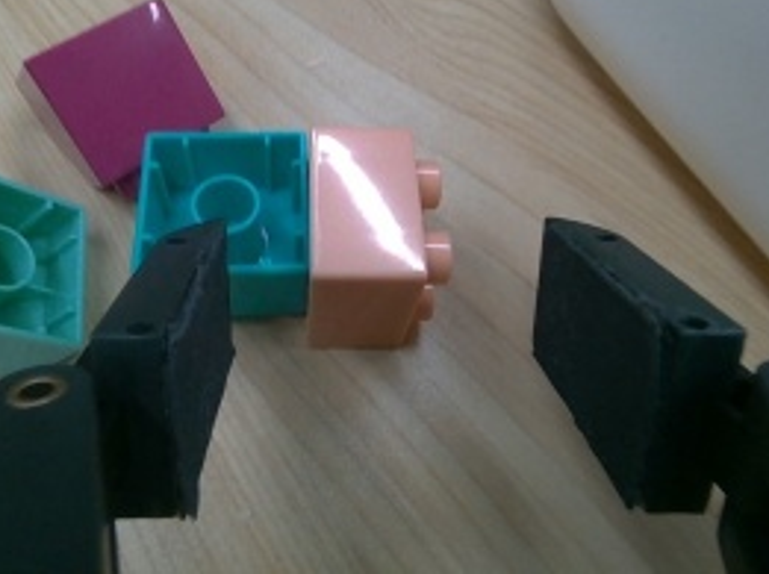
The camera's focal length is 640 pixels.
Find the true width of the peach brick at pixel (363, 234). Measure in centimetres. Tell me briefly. Somewhere near 2.4 cm.
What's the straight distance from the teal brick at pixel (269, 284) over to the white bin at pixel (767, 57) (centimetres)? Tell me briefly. 10.0 cm
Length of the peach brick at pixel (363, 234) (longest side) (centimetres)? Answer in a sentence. It comes to about 4.2 cm.
